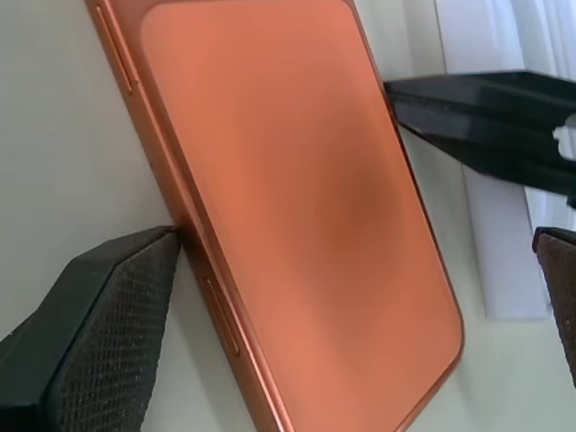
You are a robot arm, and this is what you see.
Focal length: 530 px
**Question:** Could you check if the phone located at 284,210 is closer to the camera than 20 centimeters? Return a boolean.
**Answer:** True

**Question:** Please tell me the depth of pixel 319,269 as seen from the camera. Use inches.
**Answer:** Maybe 4.3 inches.

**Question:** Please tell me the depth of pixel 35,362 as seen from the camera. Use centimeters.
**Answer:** 5.9 centimeters.

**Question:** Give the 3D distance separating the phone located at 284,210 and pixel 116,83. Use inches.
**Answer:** Approximately 1.6 inches.

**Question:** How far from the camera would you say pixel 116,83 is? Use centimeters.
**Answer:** Roughly 9.6 centimeters from the viewpoint.

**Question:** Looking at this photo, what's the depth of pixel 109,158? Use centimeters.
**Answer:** 9.4 centimeters or so.

